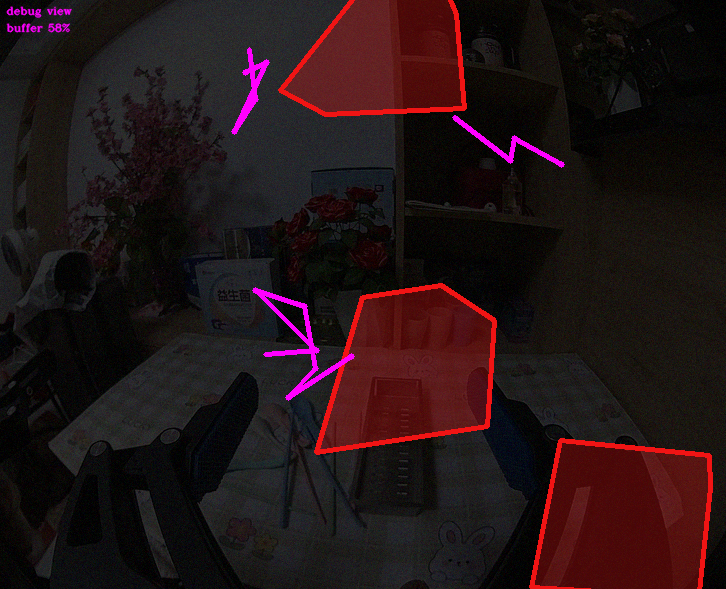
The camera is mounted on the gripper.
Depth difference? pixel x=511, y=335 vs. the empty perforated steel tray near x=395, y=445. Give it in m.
Pixel x=511, y=335 sits 0.358 m further back.
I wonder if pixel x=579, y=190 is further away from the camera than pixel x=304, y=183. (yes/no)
no
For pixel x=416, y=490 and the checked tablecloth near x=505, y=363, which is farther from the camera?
That's the checked tablecloth near x=505, y=363.
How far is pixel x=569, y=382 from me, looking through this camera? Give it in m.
0.535 m, roughly.
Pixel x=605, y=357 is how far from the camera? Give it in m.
Maybe 0.521 m.
